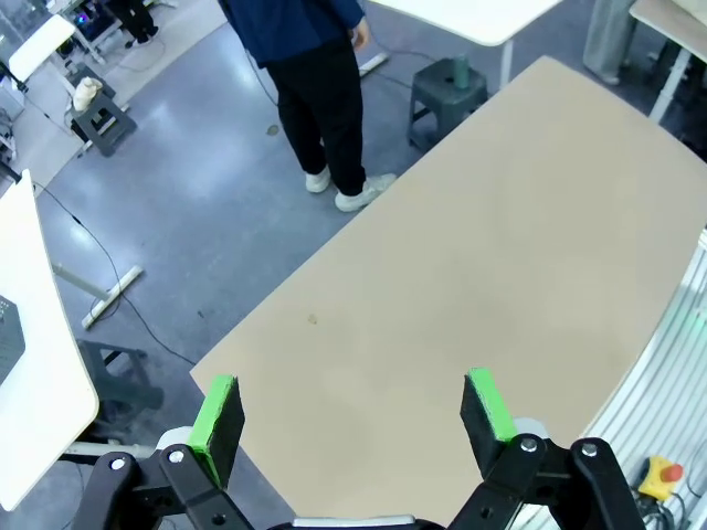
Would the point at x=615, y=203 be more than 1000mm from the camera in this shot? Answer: No
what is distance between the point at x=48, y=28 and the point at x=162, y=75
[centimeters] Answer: 125.6cm
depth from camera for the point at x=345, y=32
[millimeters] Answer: 1048mm
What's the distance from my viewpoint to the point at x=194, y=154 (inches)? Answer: 89.5in
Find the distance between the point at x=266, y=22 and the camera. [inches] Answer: 38.1in
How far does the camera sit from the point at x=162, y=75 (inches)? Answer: 110.3in
